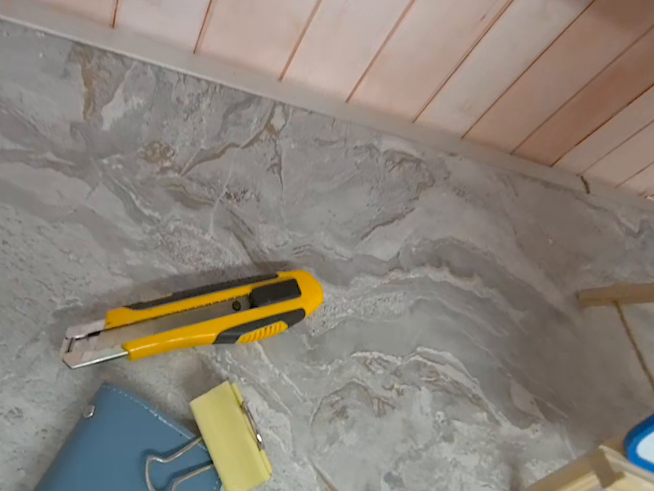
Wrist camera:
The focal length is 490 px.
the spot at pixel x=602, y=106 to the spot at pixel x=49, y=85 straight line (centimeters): 50.2
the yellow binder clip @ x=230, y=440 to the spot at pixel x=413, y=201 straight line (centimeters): 25.0
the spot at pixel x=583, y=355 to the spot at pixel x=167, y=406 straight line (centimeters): 36.2
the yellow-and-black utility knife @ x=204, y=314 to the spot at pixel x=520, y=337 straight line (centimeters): 27.0
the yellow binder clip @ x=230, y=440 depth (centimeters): 23.9
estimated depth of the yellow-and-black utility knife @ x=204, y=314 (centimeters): 26.9
